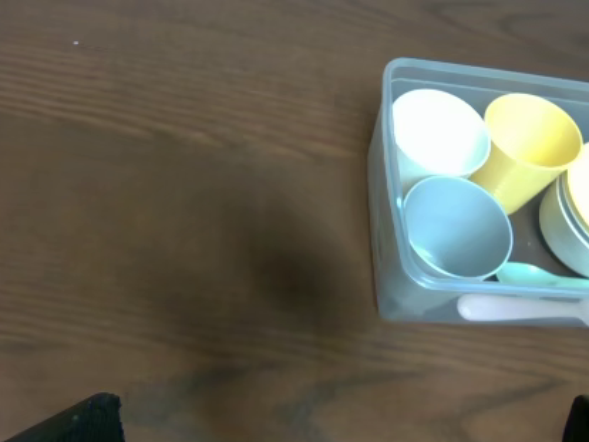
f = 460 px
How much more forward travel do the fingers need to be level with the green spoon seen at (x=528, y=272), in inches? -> 10.6 inches ahead.
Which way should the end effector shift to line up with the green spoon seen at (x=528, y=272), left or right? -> I'm going with right.
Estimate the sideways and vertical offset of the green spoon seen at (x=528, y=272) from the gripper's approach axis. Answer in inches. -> The gripper should go 6.3 inches to the right and 4.3 inches down.
